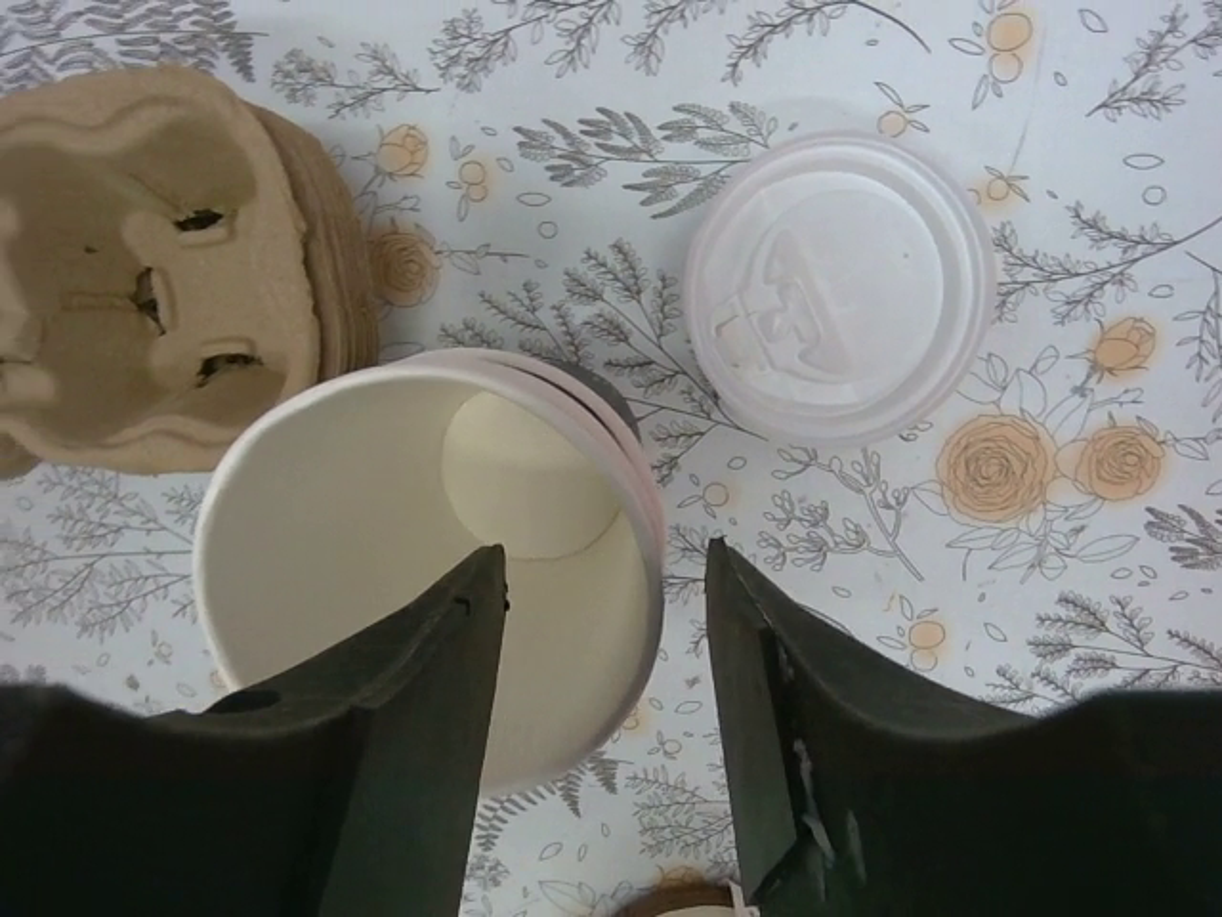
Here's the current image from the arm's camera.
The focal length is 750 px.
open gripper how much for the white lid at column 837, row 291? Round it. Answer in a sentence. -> I'd estimate 9 centimetres.
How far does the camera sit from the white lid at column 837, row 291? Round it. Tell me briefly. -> Approximately 23 centimetres.
